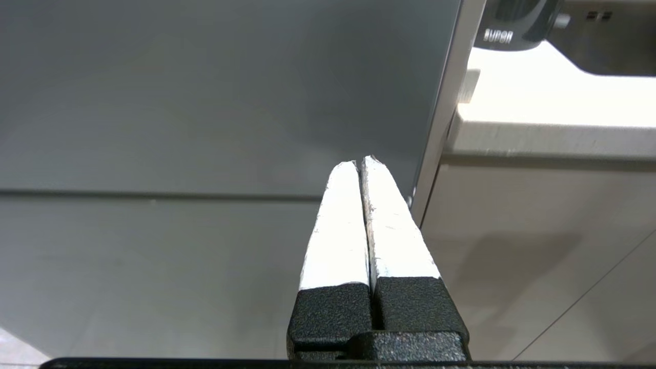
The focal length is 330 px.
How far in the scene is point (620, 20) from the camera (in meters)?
0.69

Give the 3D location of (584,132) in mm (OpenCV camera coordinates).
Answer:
(247, -55, 321)

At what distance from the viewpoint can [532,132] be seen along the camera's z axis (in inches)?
12.62

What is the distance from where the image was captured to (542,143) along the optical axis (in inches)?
12.84

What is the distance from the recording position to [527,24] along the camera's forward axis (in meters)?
0.40

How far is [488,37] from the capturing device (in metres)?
0.41

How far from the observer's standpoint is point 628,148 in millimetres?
329

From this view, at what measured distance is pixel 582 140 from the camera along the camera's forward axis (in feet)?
1.06

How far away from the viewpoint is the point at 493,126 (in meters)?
0.32

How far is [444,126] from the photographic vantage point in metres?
0.31
